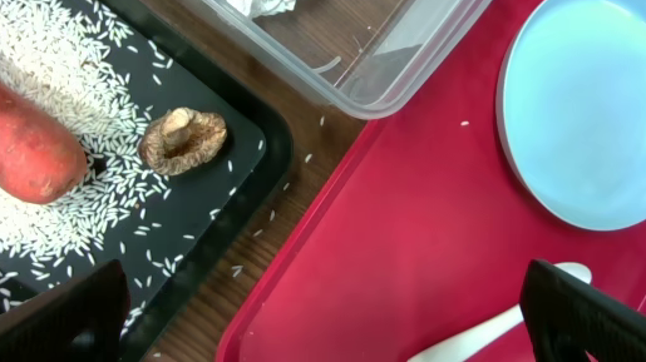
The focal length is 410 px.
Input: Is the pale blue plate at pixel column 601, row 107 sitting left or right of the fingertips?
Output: Right
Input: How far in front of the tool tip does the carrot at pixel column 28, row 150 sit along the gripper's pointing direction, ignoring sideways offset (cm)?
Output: About 9.4 cm
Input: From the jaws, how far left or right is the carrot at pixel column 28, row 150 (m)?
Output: Left 0.138 m
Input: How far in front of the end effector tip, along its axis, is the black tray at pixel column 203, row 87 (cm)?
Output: About 16.0 cm
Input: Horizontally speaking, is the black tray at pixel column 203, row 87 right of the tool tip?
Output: No
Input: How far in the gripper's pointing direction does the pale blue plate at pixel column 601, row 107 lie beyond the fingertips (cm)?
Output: About 22.3 cm
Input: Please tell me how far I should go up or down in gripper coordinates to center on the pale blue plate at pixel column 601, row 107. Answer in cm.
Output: Down 4.5 cm
